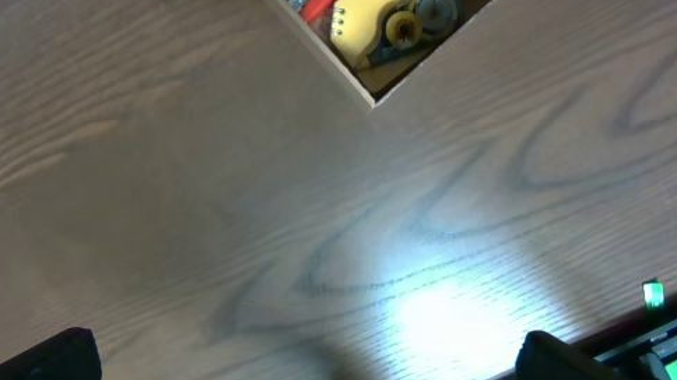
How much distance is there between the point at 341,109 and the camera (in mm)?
401

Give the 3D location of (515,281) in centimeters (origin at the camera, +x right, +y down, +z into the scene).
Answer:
(15.7, 8.2, 41.8)

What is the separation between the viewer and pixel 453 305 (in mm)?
420

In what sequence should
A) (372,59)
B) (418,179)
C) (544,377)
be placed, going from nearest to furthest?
(544,377)
(372,59)
(418,179)

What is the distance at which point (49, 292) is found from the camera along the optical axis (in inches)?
16.59

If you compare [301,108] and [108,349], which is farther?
[108,349]

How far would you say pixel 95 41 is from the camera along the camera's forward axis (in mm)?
395

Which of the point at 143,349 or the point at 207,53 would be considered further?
the point at 143,349

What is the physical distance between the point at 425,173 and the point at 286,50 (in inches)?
6.43

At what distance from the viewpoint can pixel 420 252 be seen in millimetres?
415

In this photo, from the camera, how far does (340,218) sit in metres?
0.412

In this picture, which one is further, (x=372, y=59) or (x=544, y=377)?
(x=372, y=59)

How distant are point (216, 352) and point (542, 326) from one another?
0.303 m

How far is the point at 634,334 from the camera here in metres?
0.412

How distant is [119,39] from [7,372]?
0.394 m

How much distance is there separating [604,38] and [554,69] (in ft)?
0.152

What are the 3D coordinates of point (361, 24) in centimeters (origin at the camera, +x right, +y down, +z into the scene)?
(1.8, -13.7, 37.9)

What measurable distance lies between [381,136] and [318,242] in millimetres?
111

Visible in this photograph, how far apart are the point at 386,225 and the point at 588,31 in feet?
0.765

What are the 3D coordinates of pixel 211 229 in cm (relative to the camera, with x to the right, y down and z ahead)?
(-11.8, 3.7, 41.4)

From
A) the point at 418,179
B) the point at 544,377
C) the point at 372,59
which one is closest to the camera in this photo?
the point at 544,377

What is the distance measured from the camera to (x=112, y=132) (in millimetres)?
404

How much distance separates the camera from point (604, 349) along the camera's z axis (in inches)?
16.17
